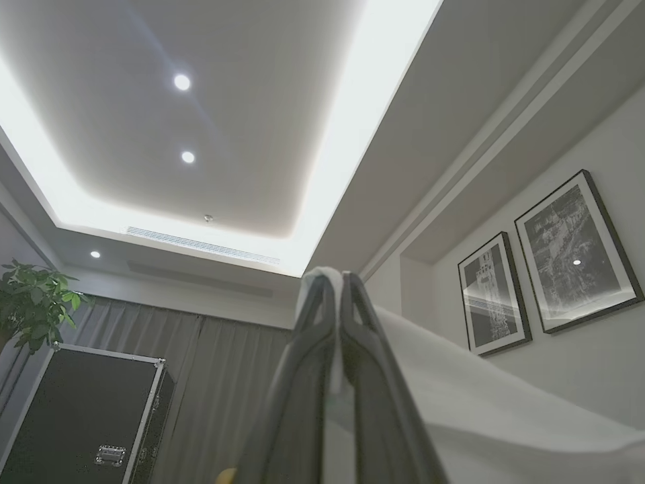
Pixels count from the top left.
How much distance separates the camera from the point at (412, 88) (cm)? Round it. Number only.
161
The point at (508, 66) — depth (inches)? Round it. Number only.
58
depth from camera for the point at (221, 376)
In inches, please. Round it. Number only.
133
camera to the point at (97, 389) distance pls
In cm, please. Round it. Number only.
209
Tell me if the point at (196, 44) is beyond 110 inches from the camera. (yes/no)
no
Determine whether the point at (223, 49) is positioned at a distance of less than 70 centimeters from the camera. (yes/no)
no
